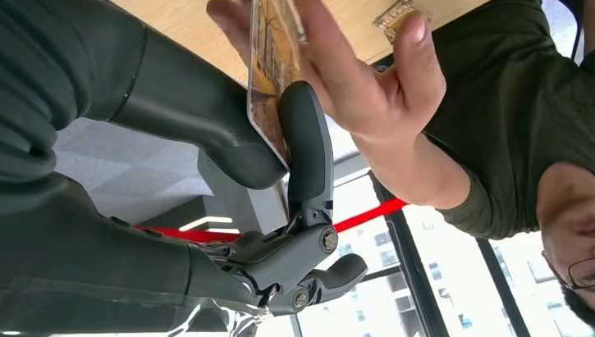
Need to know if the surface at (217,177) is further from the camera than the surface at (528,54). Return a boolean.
true
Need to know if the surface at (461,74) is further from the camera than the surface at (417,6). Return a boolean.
true
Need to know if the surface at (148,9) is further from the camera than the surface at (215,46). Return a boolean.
false
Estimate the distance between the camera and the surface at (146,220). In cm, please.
338.7
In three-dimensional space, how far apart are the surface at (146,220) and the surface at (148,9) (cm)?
335.2
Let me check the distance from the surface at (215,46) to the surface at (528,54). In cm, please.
57.7
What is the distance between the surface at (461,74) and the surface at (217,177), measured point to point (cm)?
89.4
